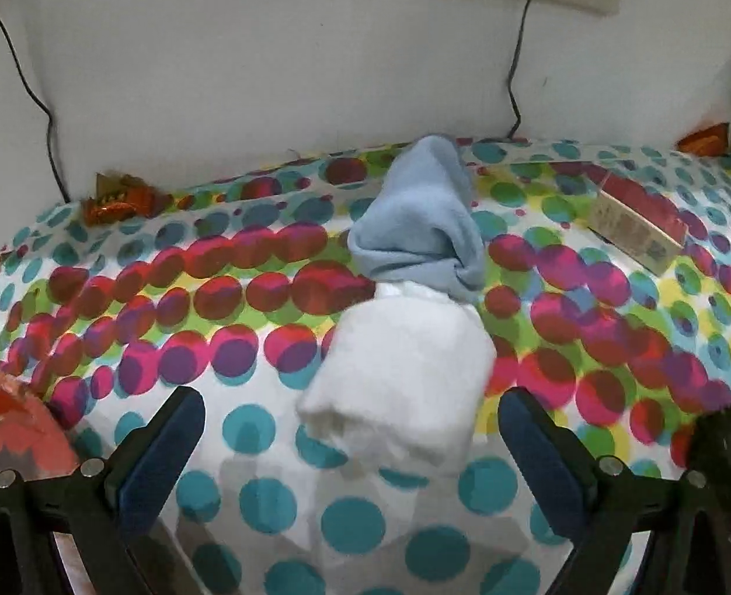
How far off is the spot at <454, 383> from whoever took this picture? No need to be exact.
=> around 11 cm
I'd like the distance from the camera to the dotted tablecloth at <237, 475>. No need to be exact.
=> around 13 cm
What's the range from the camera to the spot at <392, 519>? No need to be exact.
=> around 12 cm
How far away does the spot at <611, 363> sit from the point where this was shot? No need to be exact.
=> around 14 cm
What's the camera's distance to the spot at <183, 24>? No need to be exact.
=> around 15 cm
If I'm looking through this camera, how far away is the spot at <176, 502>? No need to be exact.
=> around 12 cm
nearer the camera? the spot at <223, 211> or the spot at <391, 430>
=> the spot at <391, 430>
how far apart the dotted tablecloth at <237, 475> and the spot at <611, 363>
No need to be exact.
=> around 18 cm
